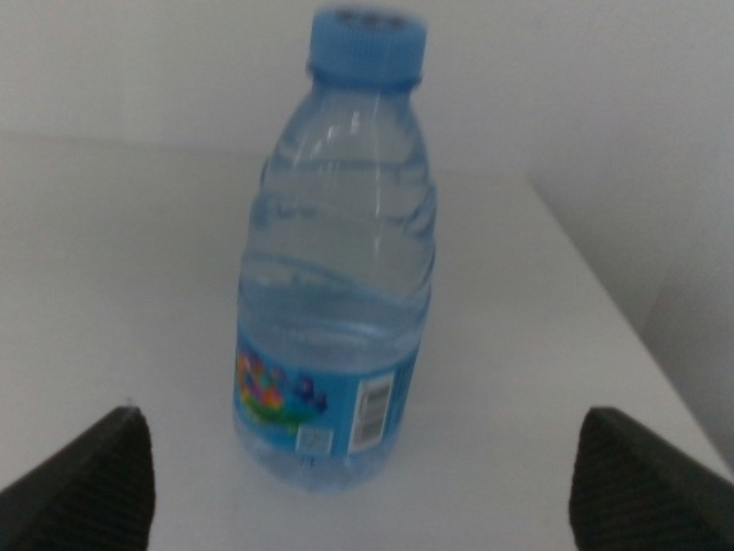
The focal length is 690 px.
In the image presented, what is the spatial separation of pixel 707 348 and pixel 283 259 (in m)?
0.42

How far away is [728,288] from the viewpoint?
20.14 inches

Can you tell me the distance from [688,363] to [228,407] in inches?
15.74

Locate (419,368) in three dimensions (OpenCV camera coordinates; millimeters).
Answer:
(26, 45, 338)

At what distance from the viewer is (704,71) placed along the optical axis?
50.9 centimetres

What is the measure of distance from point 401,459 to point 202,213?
0.22m

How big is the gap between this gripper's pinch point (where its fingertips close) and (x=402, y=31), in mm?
123

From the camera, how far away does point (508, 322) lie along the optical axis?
38.1 centimetres

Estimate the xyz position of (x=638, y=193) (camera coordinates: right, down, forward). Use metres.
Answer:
(0.213, -0.064, 0.560)

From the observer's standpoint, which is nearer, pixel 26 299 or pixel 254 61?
pixel 26 299

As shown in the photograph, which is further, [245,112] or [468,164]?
[468,164]

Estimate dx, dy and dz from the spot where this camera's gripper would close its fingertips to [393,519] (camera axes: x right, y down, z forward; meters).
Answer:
(0.010, 0.059, 0.141)

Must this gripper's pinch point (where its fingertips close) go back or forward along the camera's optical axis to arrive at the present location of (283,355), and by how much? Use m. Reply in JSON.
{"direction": "forward", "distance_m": 0.105}

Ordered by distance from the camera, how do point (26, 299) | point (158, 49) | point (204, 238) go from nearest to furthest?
point (26, 299), point (204, 238), point (158, 49)

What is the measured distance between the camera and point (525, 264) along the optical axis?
1.432ft

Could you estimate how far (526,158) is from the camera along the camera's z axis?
53.7cm

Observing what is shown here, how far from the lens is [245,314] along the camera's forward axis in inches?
9.18

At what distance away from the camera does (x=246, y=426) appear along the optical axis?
25.1cm

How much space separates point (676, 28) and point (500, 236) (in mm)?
192

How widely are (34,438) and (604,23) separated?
1.430ft

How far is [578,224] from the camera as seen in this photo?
1.879 feet

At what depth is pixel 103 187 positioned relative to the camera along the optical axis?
440 millimetres

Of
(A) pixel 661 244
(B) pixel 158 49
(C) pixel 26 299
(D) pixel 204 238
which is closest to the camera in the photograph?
(C) pixel 26 299

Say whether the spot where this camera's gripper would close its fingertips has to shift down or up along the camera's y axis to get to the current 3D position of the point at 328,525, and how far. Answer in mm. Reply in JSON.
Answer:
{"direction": "down", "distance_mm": 60}

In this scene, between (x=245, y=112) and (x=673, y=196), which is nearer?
(x=245, y=112)

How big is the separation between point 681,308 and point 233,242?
1.207 feet

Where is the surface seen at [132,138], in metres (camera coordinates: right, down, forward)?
(-0.171, -0.100, 0.497)
